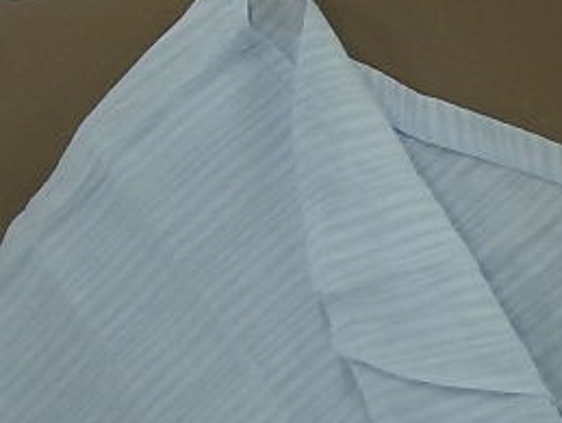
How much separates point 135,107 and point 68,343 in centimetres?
9.6

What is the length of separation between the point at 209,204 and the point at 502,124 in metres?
0.116

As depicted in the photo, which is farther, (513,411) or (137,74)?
(137,74)

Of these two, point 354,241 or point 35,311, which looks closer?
point 354,241

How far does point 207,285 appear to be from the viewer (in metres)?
0.385

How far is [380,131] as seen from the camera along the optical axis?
13.88 inches

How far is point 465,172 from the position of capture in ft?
1.115

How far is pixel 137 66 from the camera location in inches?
15.39

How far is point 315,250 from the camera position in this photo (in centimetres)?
36.5

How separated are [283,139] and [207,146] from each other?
0.031 m

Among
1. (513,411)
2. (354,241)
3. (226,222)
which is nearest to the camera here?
(513,411)

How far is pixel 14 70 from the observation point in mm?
421

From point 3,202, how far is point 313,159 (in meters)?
0.138

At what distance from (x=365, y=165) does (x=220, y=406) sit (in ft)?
0.340

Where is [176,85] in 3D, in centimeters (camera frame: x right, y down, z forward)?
(-3.9, -4.8, 38.5)

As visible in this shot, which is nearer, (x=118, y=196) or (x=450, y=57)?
(x=450, y=57)

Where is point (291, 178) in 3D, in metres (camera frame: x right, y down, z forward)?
(0.004, -0.012, 0.368)

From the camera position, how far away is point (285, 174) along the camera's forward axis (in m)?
0.369

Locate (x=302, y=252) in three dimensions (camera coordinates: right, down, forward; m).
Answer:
(0.008, 0.015, 0.367)

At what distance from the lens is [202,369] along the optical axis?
1.260 ft

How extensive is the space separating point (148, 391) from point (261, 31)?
0.463 ft

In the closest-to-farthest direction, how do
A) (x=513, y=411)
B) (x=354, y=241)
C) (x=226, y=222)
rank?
(x=513, y=411), (x=354, y=241), (x=226, y=222)

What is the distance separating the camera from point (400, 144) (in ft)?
1.147
